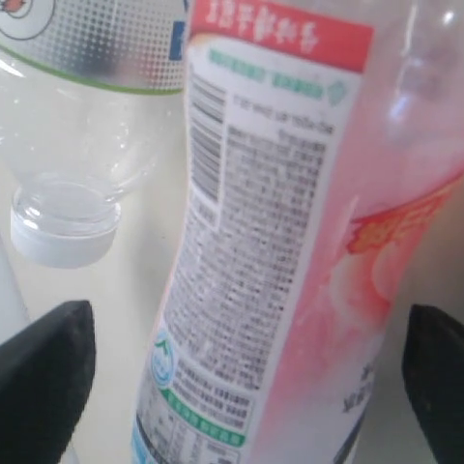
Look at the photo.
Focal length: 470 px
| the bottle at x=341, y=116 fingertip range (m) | 0.065 |
